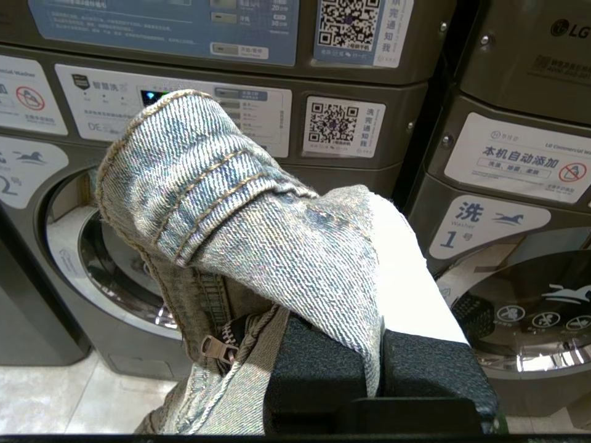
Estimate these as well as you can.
The spot at pixel [36, 280] and the spot at pixel [2, 371] differ in depth, and the closer of them is the spot at pixel [36, 280].
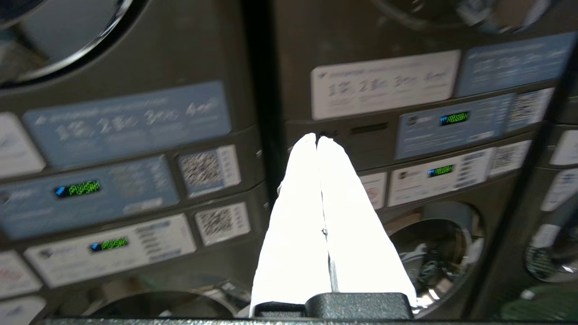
The spot at pixel [54, 261] and the spot at pixel [123, 21] differ in depth, and the closer of them is the spot at pixel [123, 21].
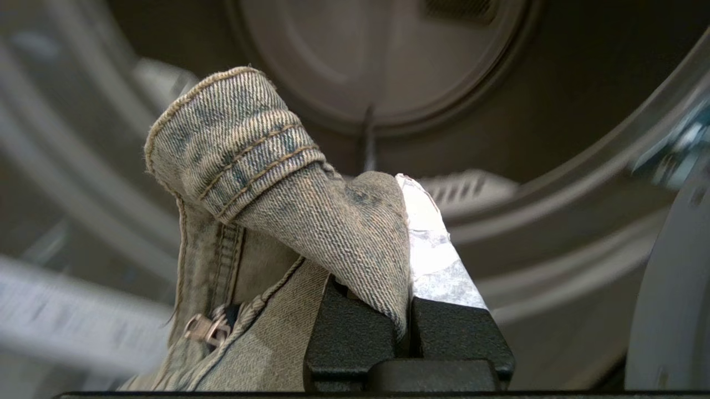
The spot at pixel [478, 210] and the spot at pixel [128, 134] differ in depth, and the closer of them is the spot at pixel [128, 134].
